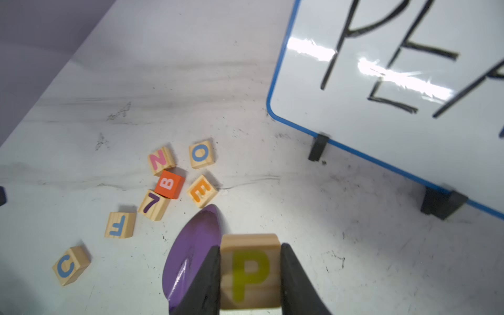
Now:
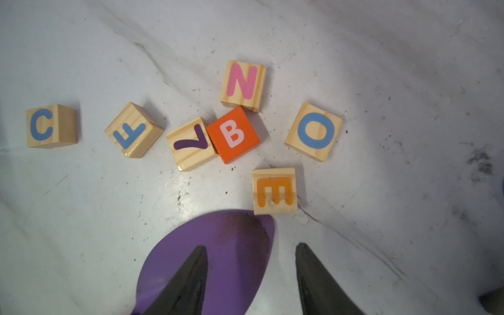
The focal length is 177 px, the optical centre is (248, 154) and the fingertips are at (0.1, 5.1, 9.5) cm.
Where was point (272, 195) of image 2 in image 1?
[200, 193]
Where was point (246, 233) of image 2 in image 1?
[201, 219]
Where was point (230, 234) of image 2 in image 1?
[194, 226]
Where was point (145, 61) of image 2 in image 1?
[107, 189]
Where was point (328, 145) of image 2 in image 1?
[208, 153]
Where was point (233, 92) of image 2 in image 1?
[157, 167]
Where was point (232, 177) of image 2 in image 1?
[182, 204]
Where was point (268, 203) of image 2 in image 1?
[200, 197]
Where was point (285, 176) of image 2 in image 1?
[200, 180]
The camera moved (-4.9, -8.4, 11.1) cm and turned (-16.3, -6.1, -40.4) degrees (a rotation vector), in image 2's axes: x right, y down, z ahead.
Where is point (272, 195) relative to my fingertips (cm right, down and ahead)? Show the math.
Match in image 1: (200, 193)
Lens distortion: small
Corrected for the turn = (200, 193) rotated by (16.3, 6.1, 40.4) degrees = (222, 113)
Parallax in y = 113 − 195 = -82 px
Pixels from centre = 113 − 154 = -41 px
Depth = (focal length × move down − pixels from centre × move ahead) ÷ parallax = (177 × (-8.4) − (-41) × 11.1) ÷ (-82) = (-1486.8 − (-455.1)) ÷ (-82) = -1031.7 ÷ (-82) = 12.6 cm
Right of the camera ≈ 1.7 cm
Down from the camera ≈ 2.7 cm
From the fingertips = (right, down, depth) − fingertips = (1.7, 2.7, 12.6) − (0.1, 5.1, 9.5) = (1.6, -2.4, 3.1) cm
Would closing now pinch that exact spot? no
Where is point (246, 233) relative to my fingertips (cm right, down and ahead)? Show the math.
Match in image 1: (201, 219)
Lens distortion: small
Corrected for the turn = (201, 219) rotated by (16.3, 6.1, 40.4) degrees = (208, 133)
Parallax in y = 133 − 233 = -100 px
Pixels from centre = 133 − 154 = -21 px
Depth = (focal length × move down − pixels from centre × move ahead) ÷ parallax = (177 × (-8.4) − (-21) × 11.1) ÷ (-100) = (-1486.8 − (-233.1)) ÷ (-100) = -1253.7 ÷ (-100) = 12.5 cm
Right of the camera ≈ -0.2 cm
Down from the camera ≈ 5.2 cm
From the fingertips = (right, down, depth) − fingertips = (-0.2, 5.2, 12.5) − (0.1, 5.1, 9.5) = (-0.3, 0.1, 3.0) cm
Would closing now pinch that exact spot? no
